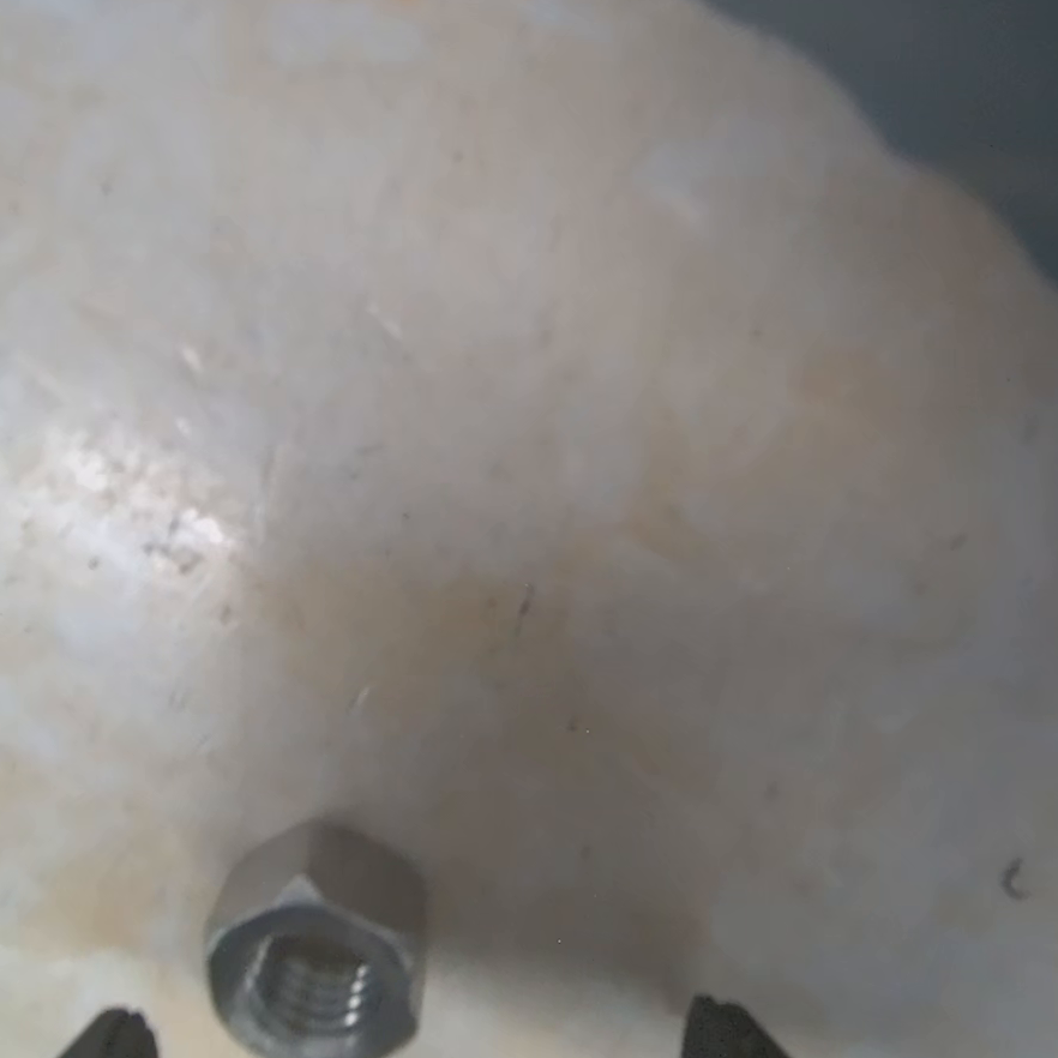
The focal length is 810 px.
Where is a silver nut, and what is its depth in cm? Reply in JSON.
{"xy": [316, 924], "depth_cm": 9.1}
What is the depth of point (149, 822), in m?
0.100
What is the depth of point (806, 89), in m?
0.067
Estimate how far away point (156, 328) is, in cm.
7.9
